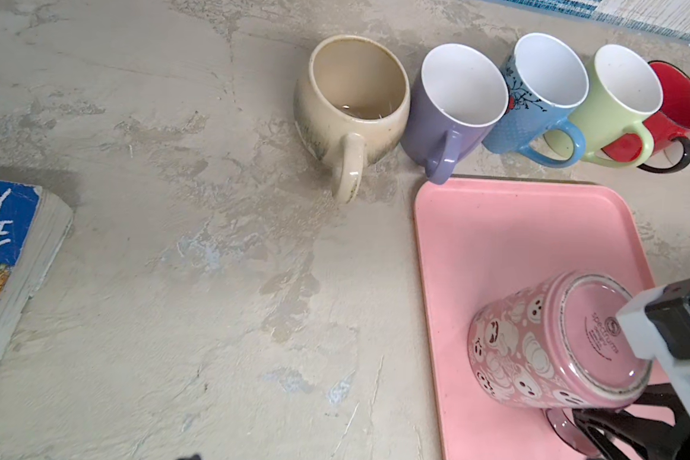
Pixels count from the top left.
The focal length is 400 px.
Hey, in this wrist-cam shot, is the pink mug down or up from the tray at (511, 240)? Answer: Down.
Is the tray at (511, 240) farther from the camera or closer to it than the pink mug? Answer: Farther.
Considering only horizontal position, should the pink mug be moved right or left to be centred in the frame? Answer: Left.
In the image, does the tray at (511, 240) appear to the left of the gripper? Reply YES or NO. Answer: NO.
